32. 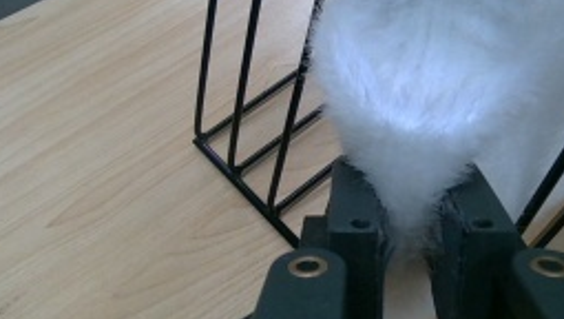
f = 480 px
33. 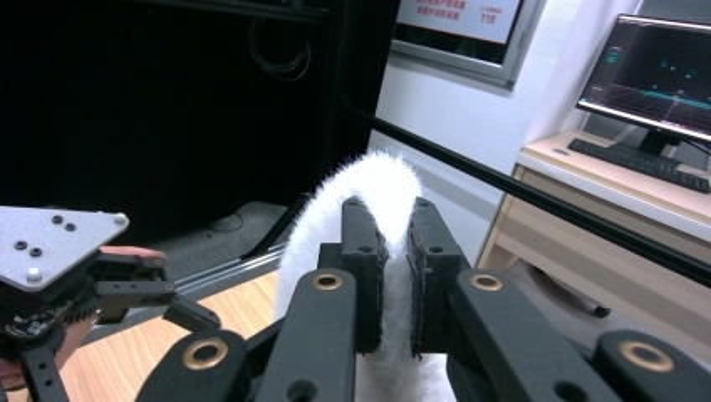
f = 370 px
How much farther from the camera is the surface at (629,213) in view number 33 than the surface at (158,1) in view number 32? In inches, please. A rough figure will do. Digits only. 30
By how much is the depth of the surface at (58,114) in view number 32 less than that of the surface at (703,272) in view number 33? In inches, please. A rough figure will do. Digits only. 19
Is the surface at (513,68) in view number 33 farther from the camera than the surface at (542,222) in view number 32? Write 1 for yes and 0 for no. 1
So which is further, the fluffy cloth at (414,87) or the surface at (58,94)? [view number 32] surface at (58,94)
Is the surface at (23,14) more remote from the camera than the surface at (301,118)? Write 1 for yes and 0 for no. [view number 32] 1
